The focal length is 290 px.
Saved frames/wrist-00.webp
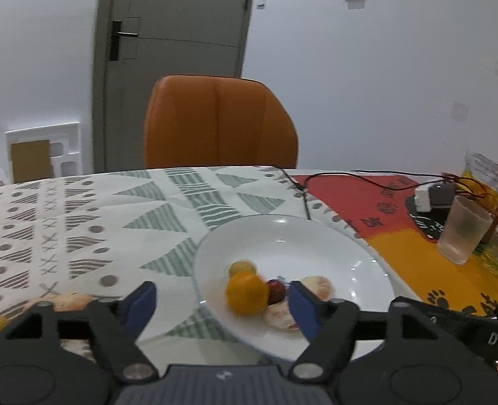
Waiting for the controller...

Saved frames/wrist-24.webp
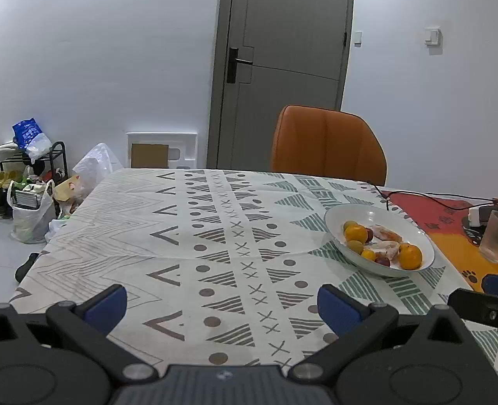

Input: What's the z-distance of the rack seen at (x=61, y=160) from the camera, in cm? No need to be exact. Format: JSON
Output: {"result_cm": 164}
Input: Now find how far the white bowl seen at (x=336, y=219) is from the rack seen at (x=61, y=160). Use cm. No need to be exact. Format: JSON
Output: {"result_cm": 184}
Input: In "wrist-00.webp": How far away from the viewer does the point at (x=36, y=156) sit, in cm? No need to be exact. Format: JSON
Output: {"result_cm": 125}
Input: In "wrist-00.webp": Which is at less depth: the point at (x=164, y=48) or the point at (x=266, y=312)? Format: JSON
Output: {"result": "point at (x=266, y=312)"}
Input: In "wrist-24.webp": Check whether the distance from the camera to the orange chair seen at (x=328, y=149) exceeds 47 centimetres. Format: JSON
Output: {"result": true}
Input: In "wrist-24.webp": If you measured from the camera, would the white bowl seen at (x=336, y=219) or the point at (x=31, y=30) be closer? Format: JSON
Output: {"result": "white bowl seen at (x=336, y=219)"}
